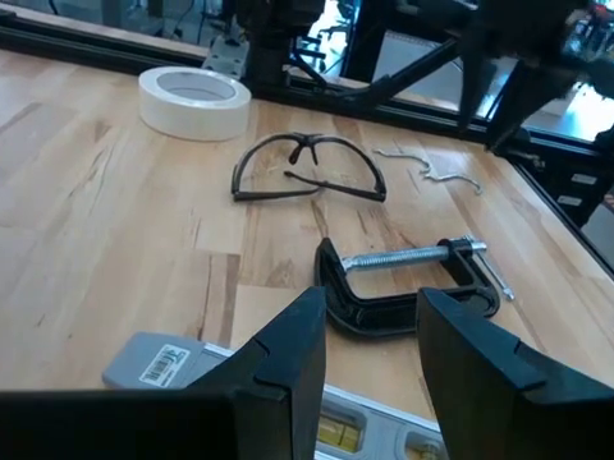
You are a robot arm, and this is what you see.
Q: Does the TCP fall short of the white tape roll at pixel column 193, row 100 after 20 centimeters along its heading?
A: yep
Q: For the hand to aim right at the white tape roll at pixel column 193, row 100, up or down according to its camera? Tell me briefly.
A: Up, in the camera frame.
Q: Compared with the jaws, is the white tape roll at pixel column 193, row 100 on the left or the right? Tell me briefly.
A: left
